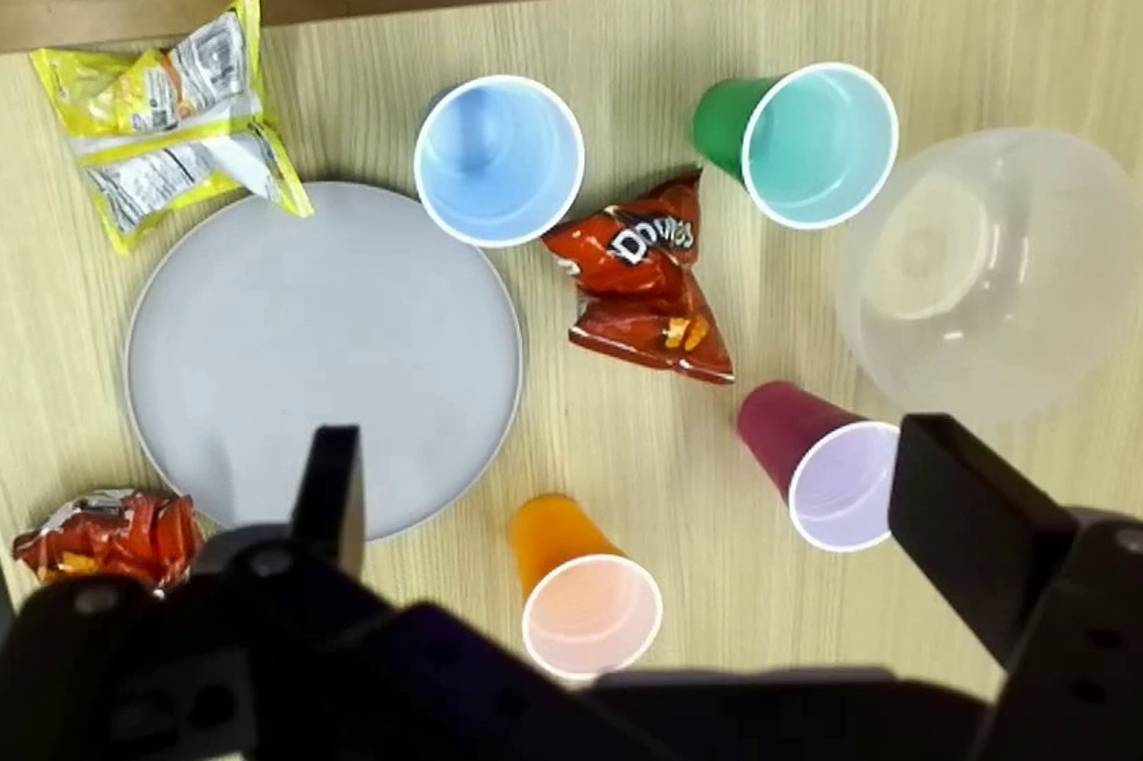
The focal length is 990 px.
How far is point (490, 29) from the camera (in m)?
0.62
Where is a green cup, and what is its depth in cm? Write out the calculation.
Location: (813, 145)
Edges: (785, 74), (813, 229)
Size in pixels = sqrt((813 - 785)**2 + (229 - 74)**2) = 158 px
Actual size ~ 10.0 cm
Depth = focal length * actual size / size in pixels = 990 * 10.0 / 158 = 62.7 cm
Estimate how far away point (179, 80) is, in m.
0.56
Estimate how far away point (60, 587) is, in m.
0.11
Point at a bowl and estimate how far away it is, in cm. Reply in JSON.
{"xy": [1057, 252], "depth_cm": 72.1}
